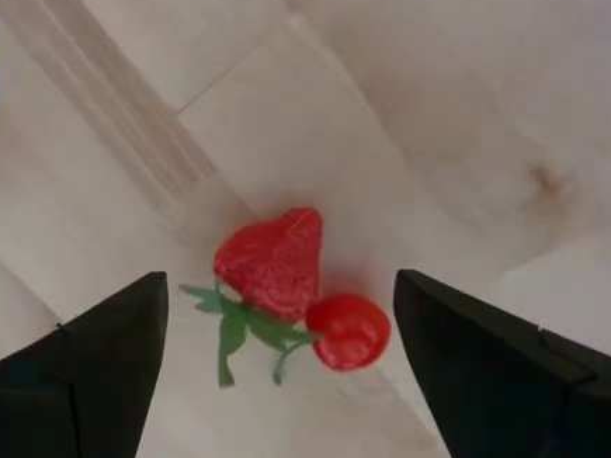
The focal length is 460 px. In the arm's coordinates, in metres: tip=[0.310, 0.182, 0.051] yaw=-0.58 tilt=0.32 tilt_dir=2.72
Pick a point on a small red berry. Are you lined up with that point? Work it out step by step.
Small red berry: at (349, 329)
Spot straight below the gripper: (304, 242)
Error right in the picture ≈ 0.016 m
Error up in the picture ≈ -0.029 m
Picture right, in the arm's axes = (cos(yaw), sin(yaw)) = (cos(-0.58), sin(-0.58)) = (0.836, -0.548)
Picture up, in the arm's axes = (-sin(yaw), cos(yaw)) = (0.548, 0.836)
Move = error right · picture right + error up · picture up = 0.016 · (0.836, -0.548) + (-0.029) · (0.548, 0.836) = (-0.003, -0.033) m
Target = tip + move = (0.310, 0.182) + (-0.003, -0.033) = (0.307, 0.149) m
Length of the move = √((-0.003)² + (-0.033)²) = 0.033 m
Lined up (within 0.02 m)? 0.033 ≥ 0.02, so no
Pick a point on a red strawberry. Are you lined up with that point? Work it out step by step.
Red strawberry: at (271, 262)
Spot straight below the gripper: (304, 242)
Error right in the picture ≈ -0.007 m
Error up in the picture ≈ -0.004 m
Picture right, in the arm's axes = (cos(yaw), sin(yaw)) = (cos(-0.58), sin(-0.58)) = (0.836, -0.548)
Picture up, in the arm's axes = (-sin(yaw), cos(yaw)) = (0.548, 0.836)
Move = error right · picture right + error up · picture up = -0.007 · (0.836, -0.548) + (-0.004) · (0.548, 0.836) = (-0.008, 0.000) m
Target = tip + move = (0.310, 0.182) + (-0.008, 0.000) = (0.302, 0.182) m
Length of the move = √((-0.008)² + 0.000²) = 0.008 m
Lined up (within 0.02 m)? 0.008 < 0.02, so yes
